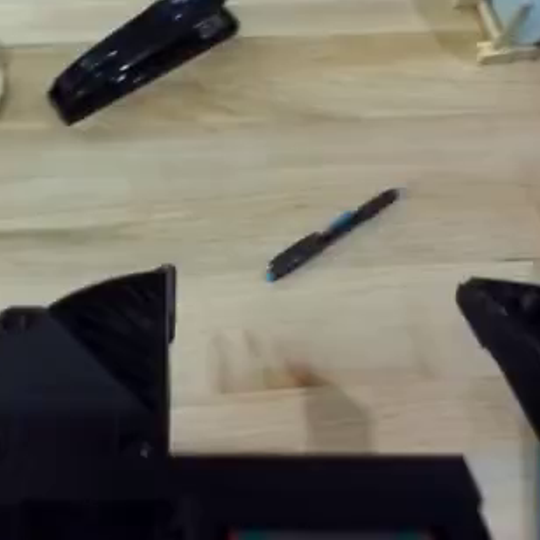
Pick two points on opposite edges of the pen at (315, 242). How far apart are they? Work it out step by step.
Physical span ~ 12.8 cm
Edge pixels: (266, 275), (395, 190)
Span in the image = sqrt((395 - 266)**2 + (275 - 190)**2) = 154 px
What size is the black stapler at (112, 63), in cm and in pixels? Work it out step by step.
Physical span ~ 16.6 cm
Edge pixels: (51, 97), (225, 1)
Span in the image = sqrt((225 - 51)**2 + (97 - 1)**2) = 199 px
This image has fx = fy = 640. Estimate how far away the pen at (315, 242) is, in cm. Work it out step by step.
Distance = focal length * physical span / span in the image = 640 * 12.8 / 154 = 53.2 cm
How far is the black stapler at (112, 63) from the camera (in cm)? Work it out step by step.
Distance = focal length * physical span / span in the image = 640 * 16.6 / 199 = 53.4 cm
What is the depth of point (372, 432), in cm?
45.9
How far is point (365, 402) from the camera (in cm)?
46.6
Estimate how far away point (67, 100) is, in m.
0.532
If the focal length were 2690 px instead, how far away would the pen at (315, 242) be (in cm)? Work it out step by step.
Distance = focal length * physical span / span in the image = 2690 * 12.8 / 154 = 223.6 cm
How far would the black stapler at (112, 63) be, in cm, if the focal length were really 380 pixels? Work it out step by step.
Distance = focal length * physical span / span in the image = 380 * 16.6 / 199 = 31.7 cm
